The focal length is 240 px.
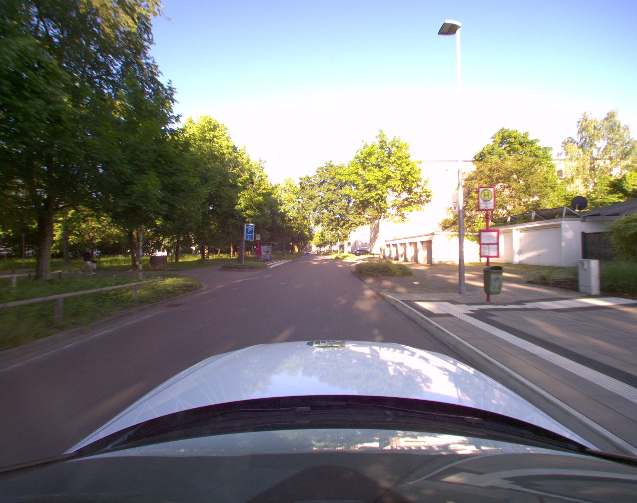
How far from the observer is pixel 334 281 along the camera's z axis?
12241 mm

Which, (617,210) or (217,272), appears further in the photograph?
(217,272)

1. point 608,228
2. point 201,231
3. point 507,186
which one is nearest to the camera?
point 608,228

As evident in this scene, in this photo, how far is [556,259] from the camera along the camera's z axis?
12.8 metres

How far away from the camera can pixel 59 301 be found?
4926 millimetres

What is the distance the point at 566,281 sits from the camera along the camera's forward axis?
8070mm

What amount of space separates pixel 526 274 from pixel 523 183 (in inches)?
745

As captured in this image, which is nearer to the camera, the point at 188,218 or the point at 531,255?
the point at 188,218

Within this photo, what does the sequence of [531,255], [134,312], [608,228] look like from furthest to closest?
[531,255], [608,228], [134,312]

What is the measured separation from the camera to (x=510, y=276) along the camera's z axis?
35.1 ft

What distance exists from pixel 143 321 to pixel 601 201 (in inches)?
1271

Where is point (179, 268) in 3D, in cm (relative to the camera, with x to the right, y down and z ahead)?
(-1190, 151, 1975)

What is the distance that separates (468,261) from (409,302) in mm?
14516

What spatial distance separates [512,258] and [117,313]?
2017 centimetres

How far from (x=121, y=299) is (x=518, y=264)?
776 inches

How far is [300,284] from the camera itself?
37.6 feet

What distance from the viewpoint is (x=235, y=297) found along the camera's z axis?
28.7 feet

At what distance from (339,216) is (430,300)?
107ft

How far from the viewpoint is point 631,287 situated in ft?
20.4

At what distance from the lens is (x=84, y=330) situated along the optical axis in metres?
5.18

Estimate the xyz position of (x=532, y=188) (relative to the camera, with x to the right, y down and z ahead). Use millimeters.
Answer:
(18698, -5422, 21222)

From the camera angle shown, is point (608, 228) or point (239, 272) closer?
point (608, 228)

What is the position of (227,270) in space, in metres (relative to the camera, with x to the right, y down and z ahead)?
(-7.35, 1.56, 18.28)
